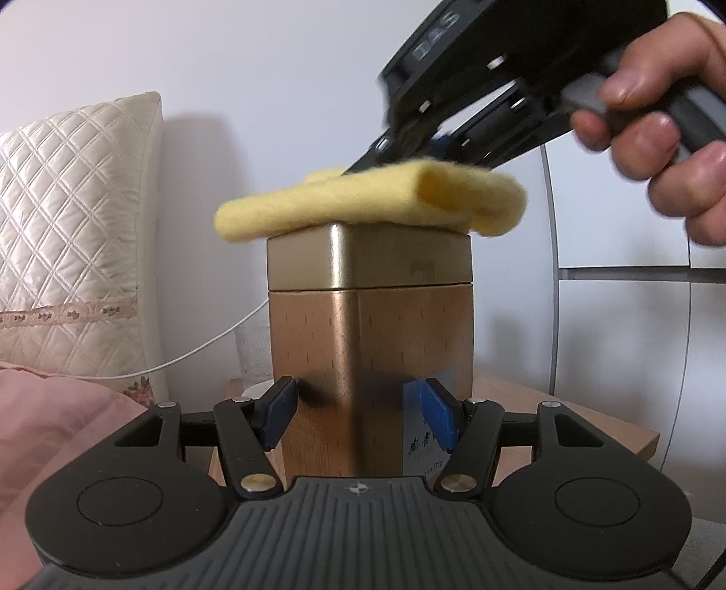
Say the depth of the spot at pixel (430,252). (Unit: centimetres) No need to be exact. About 15 cm from the camera.
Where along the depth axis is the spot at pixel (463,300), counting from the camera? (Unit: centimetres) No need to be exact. The camera is 16 cm from the spot at pixel (463,300).
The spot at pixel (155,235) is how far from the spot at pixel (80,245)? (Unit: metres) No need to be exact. 0.17 m or so.
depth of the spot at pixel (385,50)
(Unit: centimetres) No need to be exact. 65 cm, roughly.
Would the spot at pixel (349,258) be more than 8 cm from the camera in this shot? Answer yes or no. yes
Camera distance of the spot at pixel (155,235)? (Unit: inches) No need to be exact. The spot at pixel (155,235) sits about 22 in away.
